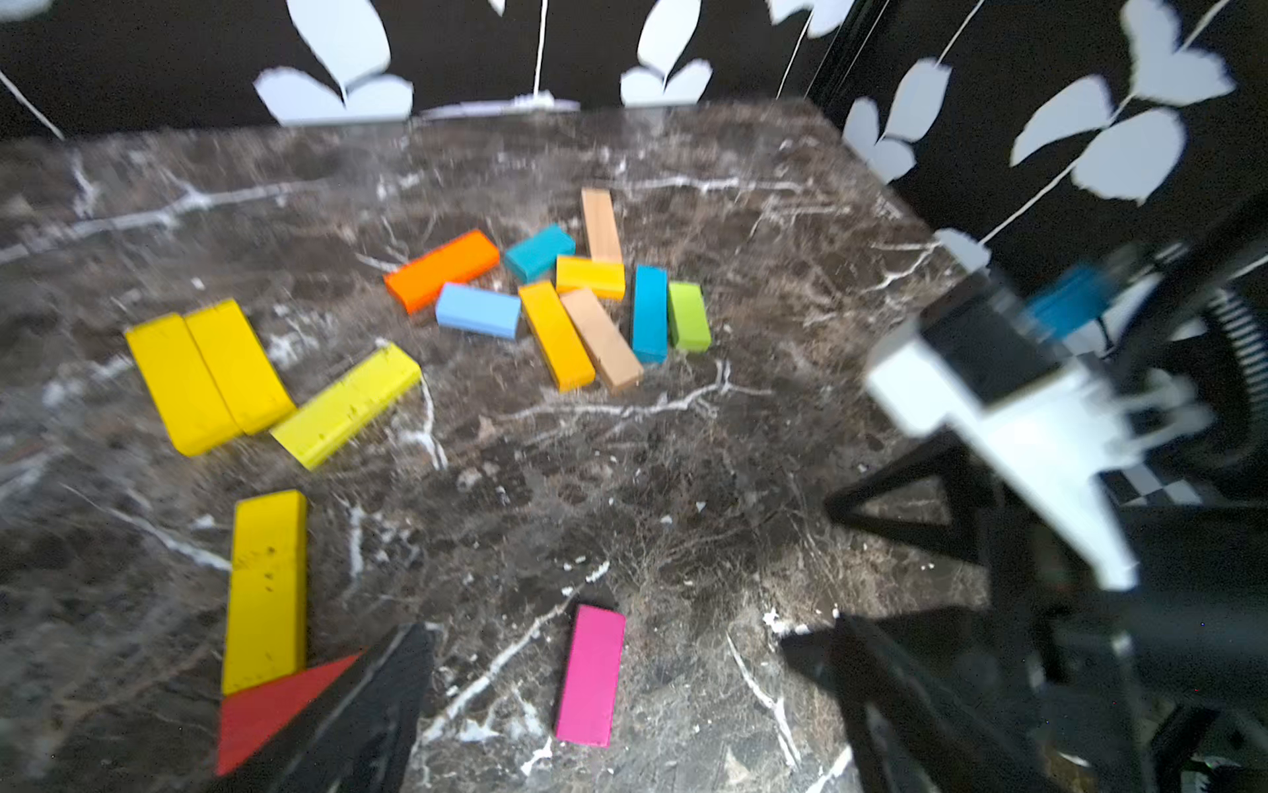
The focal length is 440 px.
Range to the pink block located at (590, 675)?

24.4cm

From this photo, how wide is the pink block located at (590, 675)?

2.9cm

